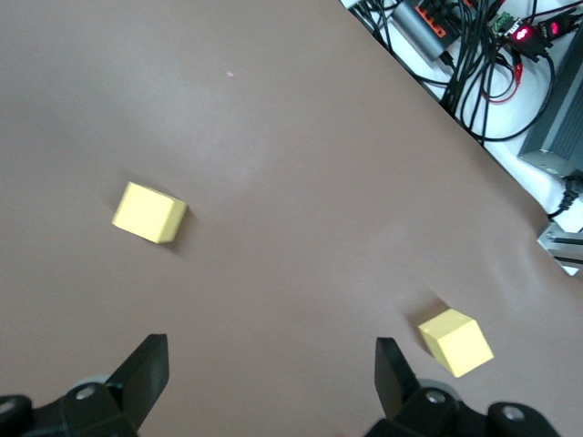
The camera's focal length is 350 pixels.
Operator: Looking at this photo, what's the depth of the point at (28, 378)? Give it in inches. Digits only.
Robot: 19.9
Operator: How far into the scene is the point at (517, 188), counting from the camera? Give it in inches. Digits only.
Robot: 21.3
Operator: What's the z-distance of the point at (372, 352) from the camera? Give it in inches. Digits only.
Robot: 21.0
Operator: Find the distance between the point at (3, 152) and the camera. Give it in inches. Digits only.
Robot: 19.7
